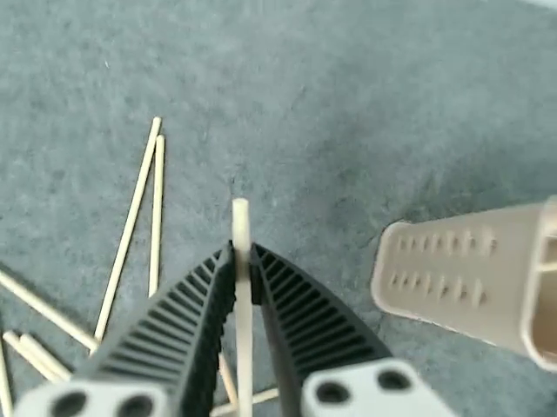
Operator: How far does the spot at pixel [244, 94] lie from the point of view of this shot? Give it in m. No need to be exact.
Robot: 0.27 meters
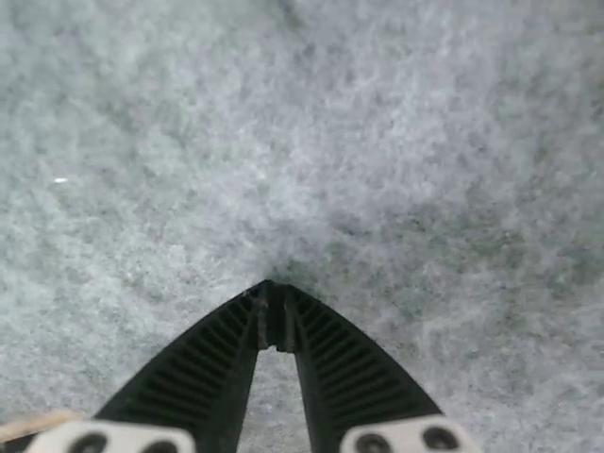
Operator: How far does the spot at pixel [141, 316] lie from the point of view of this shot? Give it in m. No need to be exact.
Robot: 0.13 meters
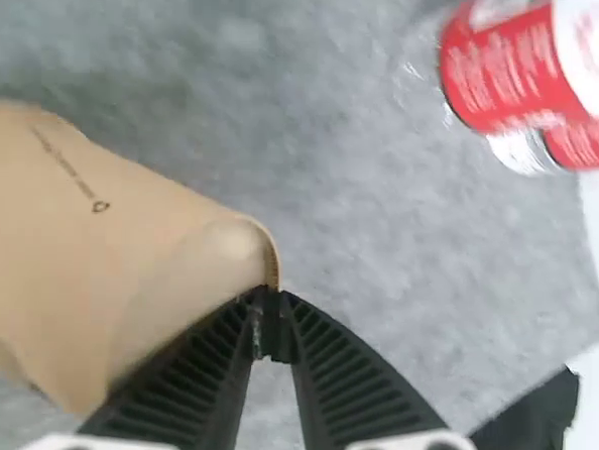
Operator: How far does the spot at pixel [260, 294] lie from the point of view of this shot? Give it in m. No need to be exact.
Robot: 0.12 meters
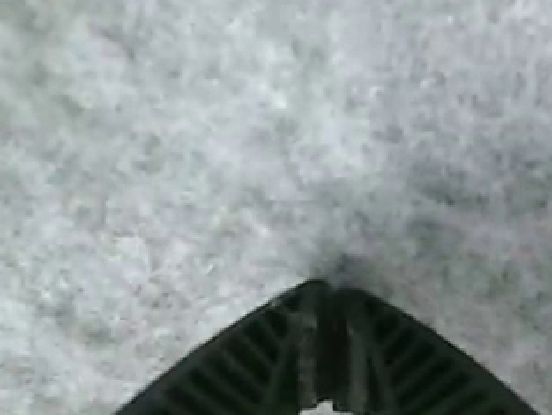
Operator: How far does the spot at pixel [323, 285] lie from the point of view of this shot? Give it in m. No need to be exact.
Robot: 0.12 meters
